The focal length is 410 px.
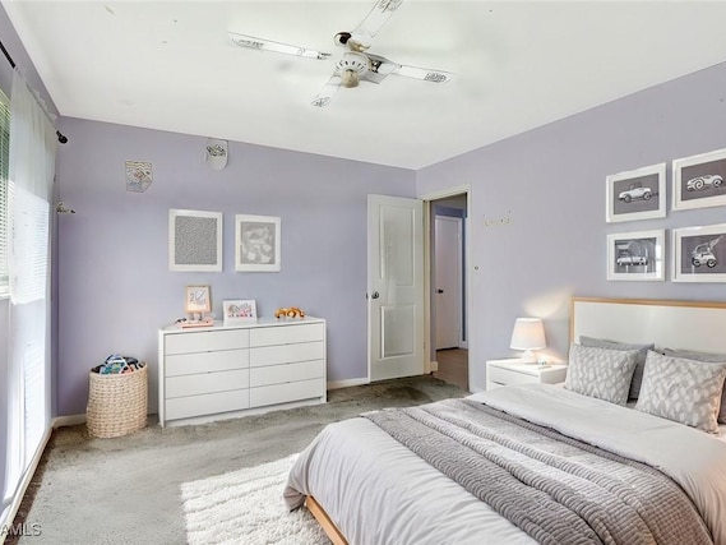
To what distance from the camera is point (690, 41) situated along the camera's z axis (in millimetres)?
2206

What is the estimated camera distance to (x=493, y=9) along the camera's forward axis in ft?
6.35

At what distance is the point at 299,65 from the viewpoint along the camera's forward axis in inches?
96.3

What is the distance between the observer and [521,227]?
12.0 ft

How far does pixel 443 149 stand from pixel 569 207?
1465mm

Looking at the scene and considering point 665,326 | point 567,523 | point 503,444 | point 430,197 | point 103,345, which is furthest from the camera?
point 430,197

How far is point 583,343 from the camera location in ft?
9.38

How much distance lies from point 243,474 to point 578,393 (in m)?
2.12

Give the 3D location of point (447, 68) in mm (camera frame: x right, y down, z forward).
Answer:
(515, -1252, 2510)

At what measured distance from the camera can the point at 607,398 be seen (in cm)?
239

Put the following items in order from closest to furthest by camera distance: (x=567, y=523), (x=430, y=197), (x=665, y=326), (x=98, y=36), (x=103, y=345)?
(x=567, y=523) → (x=98, y=36) → (x=665, y=326) → (x=103, y=345) → (x=430, y=197)

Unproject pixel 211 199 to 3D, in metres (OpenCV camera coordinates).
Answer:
(-1.42, -0.68, 3.81)

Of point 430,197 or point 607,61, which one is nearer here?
point 607,61

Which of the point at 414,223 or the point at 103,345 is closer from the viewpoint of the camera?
the point at 103,345

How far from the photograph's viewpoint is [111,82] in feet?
8.80

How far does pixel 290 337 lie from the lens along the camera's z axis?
375cm

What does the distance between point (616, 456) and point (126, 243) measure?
370 centimetres

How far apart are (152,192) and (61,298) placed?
1.12 metres

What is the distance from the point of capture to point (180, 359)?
3278 millimetres

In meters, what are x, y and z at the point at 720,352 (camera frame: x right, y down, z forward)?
(2.03, 0.46, 2.34)

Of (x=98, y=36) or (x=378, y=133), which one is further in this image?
(x=378, y=133)

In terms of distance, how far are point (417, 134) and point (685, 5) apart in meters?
2.08

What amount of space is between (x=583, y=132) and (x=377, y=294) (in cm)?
254
